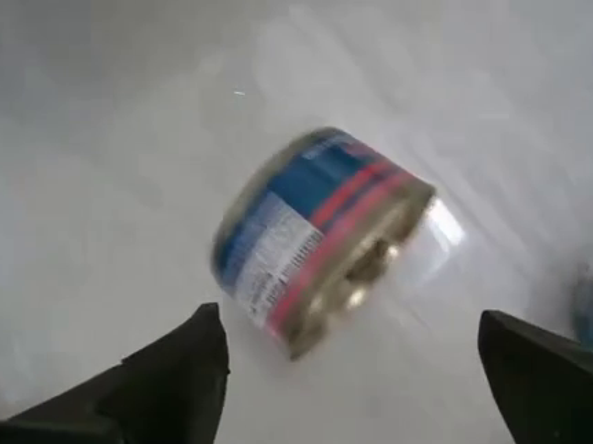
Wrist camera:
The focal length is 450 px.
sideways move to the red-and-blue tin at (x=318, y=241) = left by 1 centimeter
